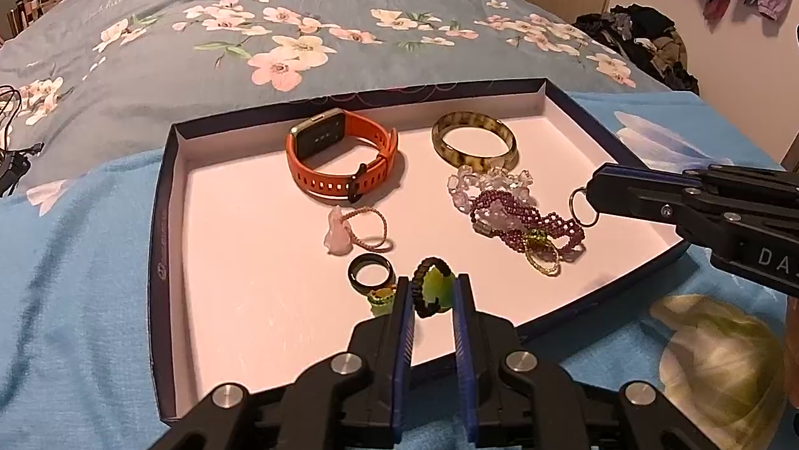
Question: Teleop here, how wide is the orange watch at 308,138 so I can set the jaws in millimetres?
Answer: 67 millimetres

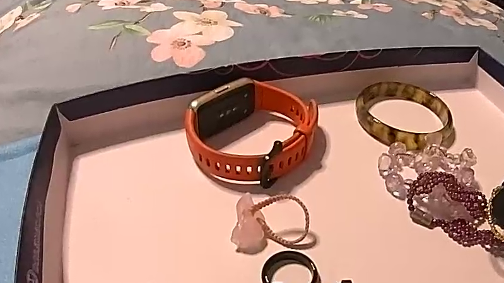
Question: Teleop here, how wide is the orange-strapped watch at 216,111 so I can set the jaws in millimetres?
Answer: 66 millimetres

